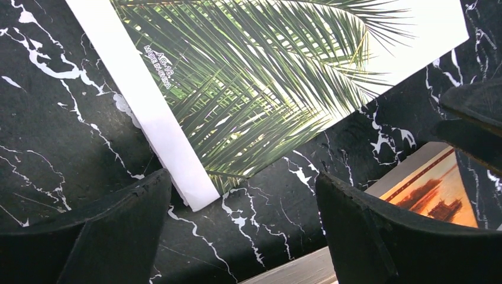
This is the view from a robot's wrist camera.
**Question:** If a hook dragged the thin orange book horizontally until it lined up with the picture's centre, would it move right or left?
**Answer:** left

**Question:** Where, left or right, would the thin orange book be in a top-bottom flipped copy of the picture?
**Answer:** right

